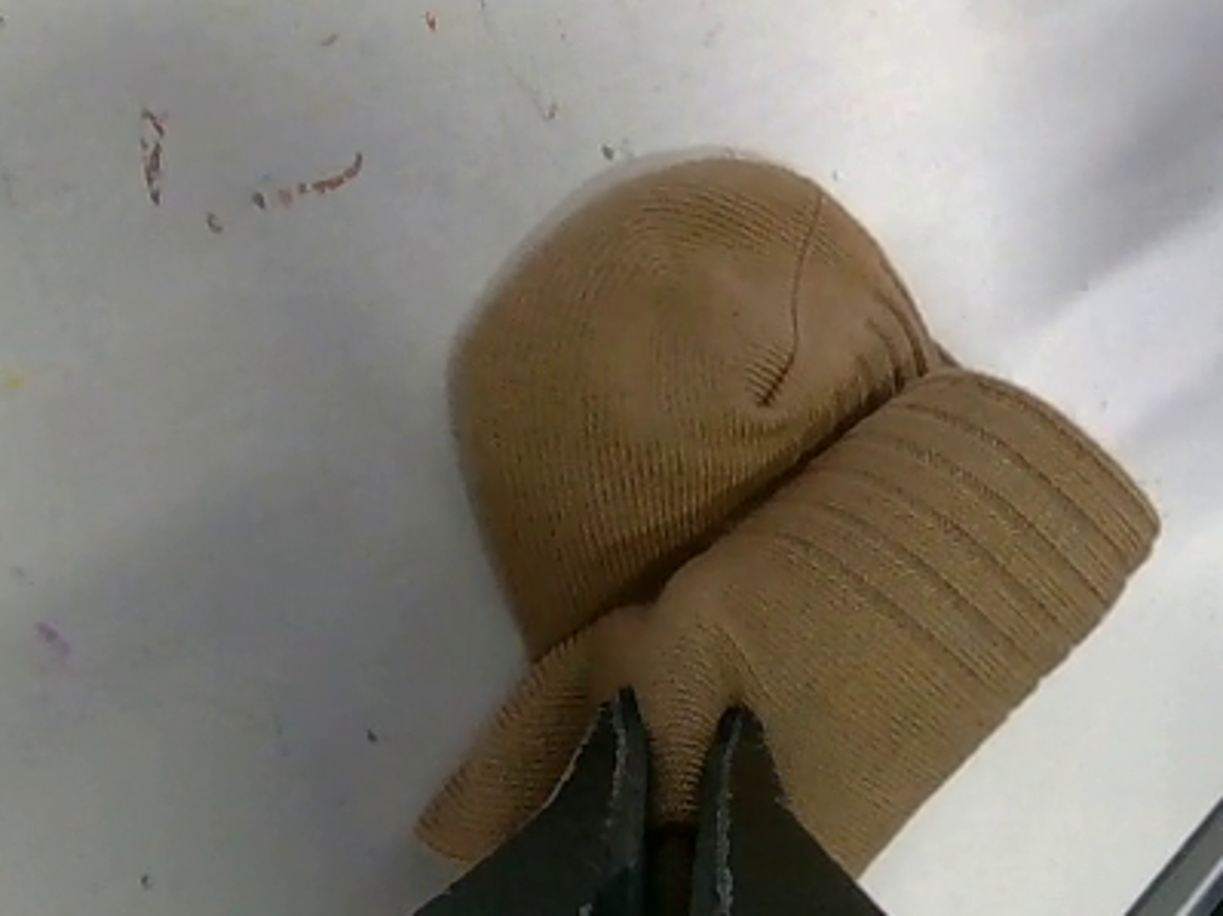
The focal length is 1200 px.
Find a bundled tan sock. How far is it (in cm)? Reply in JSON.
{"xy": [749, 494], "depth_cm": 15.4}
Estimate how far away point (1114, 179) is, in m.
0.225
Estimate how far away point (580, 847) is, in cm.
9.8
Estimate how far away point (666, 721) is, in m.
0.136
